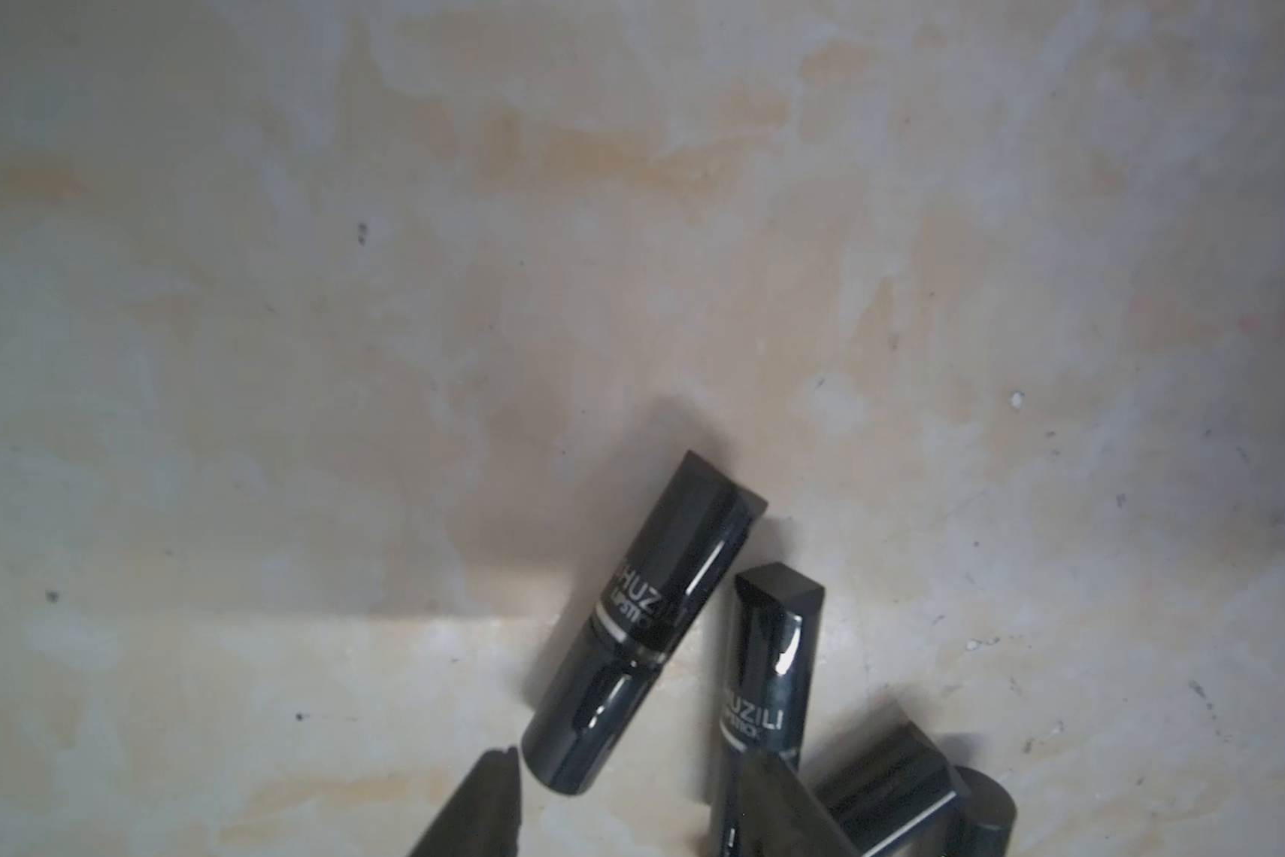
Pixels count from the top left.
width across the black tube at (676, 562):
1.8 centimeters
